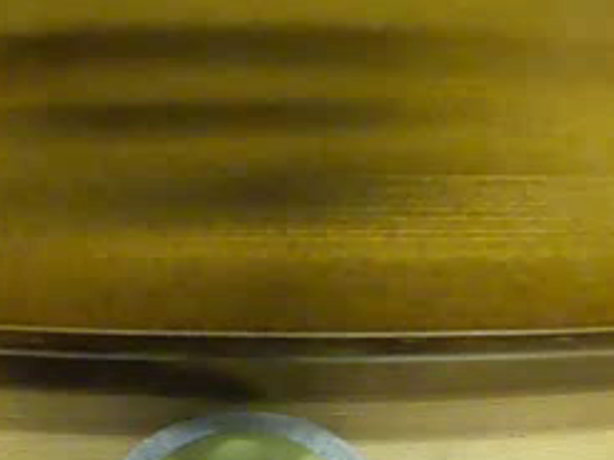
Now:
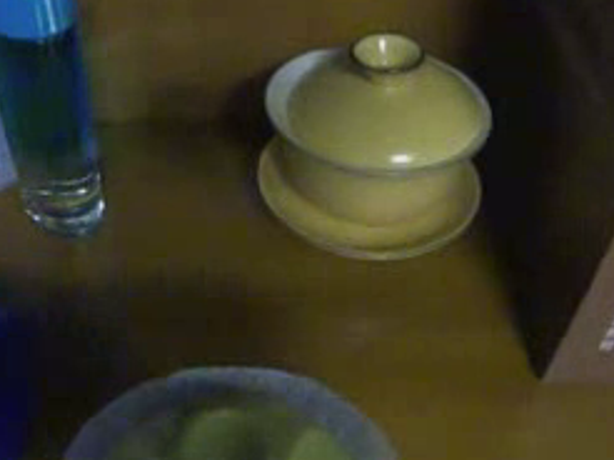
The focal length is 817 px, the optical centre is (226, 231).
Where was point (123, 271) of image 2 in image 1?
out of view
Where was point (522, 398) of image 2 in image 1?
out of view
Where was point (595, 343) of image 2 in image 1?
out of view
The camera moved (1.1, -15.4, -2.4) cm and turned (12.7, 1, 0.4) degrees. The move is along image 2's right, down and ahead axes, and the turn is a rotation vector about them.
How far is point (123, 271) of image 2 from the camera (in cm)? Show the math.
Match in image 1: out of view, so can't triangulate
Depth by eye ≈ 31.3 cm
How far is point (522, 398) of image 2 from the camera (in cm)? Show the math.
Match in image 1: out of view, so can't triangulate
Depth by eye ≈ 26.1 cm
